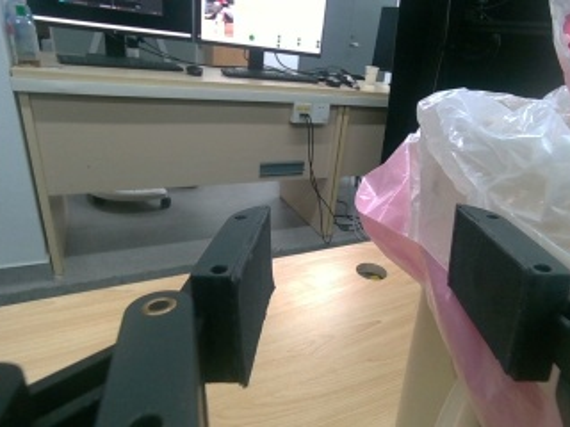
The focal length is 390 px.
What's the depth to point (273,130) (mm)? 1575 mm
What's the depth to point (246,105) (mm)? 1490 mm
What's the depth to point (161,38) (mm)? 1628 mm
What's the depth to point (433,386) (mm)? 195 mm
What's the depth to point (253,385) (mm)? 382 mm
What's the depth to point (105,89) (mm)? 1276 mm
